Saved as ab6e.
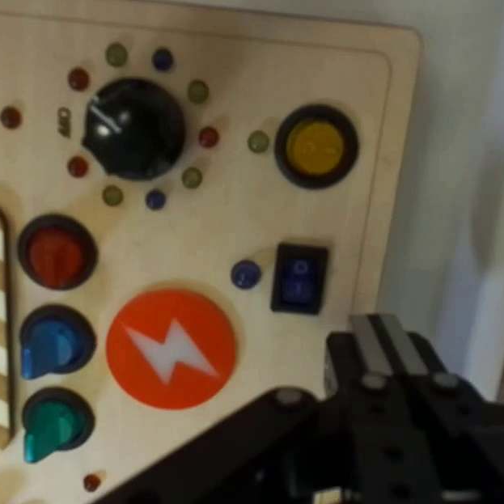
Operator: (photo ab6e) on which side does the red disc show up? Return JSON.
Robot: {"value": "left"}
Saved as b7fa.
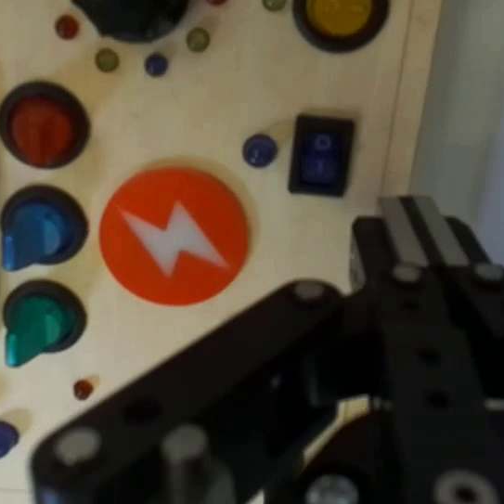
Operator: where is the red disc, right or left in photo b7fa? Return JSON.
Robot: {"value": "left"}
